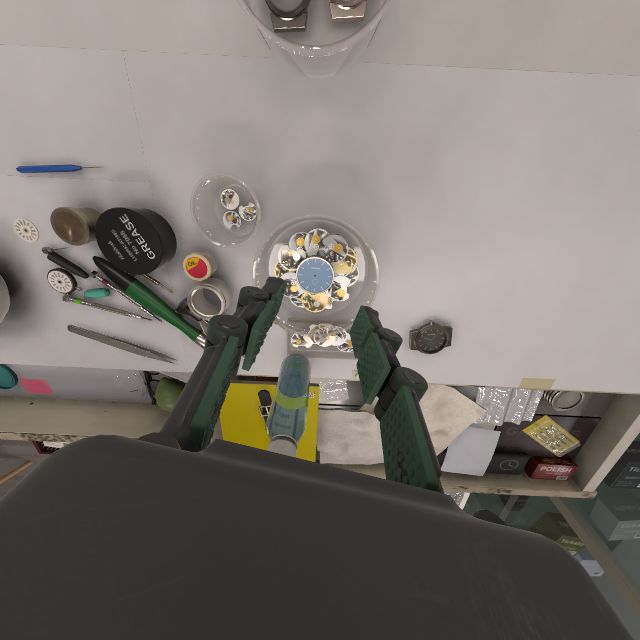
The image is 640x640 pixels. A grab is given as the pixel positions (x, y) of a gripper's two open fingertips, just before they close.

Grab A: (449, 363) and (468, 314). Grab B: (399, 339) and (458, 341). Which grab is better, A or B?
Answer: B

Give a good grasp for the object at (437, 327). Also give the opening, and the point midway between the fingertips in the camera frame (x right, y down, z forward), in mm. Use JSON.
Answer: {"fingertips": [[418, 365], [443, 302]], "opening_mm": 83, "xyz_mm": [125, 18, 300]}

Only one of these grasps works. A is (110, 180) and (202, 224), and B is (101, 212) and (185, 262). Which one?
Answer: B

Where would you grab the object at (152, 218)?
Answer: [[123, 194], [163, 278]]

